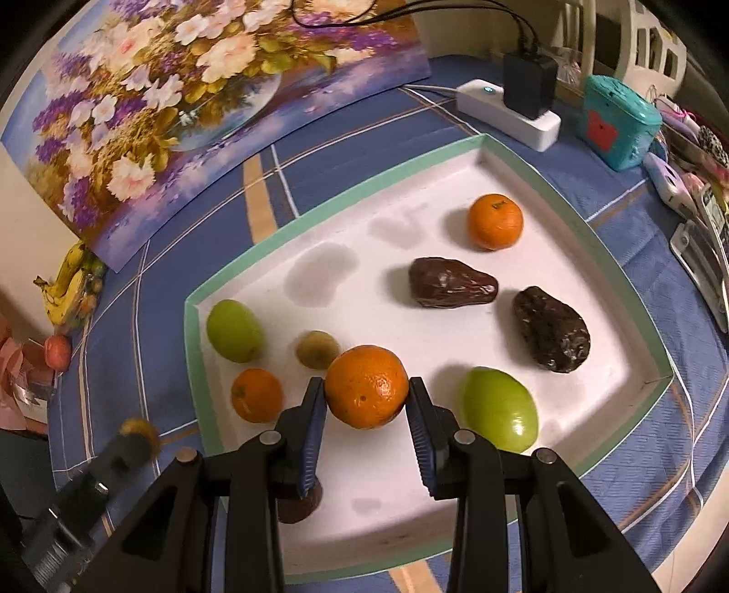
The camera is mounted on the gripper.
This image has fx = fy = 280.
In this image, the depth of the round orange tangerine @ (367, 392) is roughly 10.1 centimeters.
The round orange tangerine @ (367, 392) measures 3.3 centimeters across.
